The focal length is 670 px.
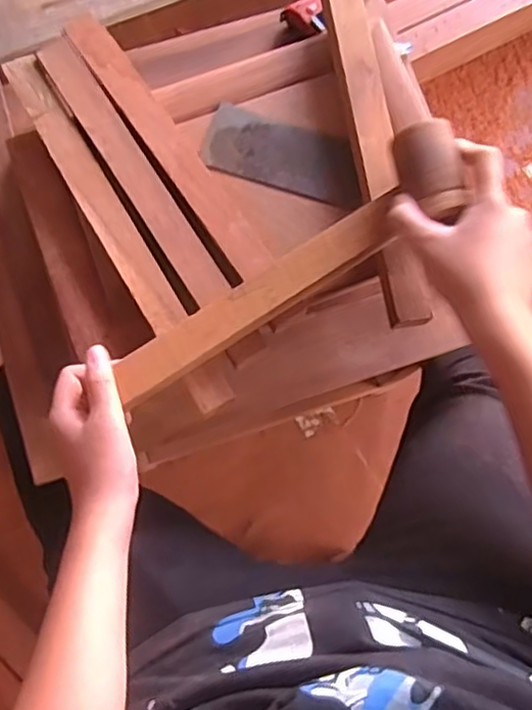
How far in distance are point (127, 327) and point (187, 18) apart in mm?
929

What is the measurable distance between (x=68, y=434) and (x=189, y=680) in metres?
0.190

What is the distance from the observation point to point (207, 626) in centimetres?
42.7

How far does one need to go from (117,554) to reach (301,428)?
2.183 ft

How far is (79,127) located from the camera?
0.585 m

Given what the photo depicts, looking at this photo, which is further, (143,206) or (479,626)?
(143,206)

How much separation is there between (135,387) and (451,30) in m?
0.972

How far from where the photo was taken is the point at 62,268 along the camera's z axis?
59.0cm

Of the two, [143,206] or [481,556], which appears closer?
[481,556]

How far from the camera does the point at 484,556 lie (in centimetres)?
46.6

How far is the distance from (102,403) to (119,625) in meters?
0.155

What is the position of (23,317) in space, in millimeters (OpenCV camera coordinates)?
(-231, -36, 638)

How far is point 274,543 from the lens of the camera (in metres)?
1.105

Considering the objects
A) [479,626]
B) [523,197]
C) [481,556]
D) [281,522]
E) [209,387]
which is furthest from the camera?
[523,197]

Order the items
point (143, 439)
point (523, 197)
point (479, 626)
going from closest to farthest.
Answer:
point (479, 626) → point (143, 439) → point (523, 197)

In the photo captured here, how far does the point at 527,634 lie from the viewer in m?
0.409

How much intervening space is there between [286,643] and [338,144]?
0.428 metres

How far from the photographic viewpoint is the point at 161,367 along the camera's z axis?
518 mm

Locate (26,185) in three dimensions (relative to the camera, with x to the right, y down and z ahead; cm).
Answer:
(-21.8, -15.4, 60.7)

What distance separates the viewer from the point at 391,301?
57.5 cm

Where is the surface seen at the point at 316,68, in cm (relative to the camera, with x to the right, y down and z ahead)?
(4.7, -26.8, 62.9)

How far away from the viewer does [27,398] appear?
616 mm
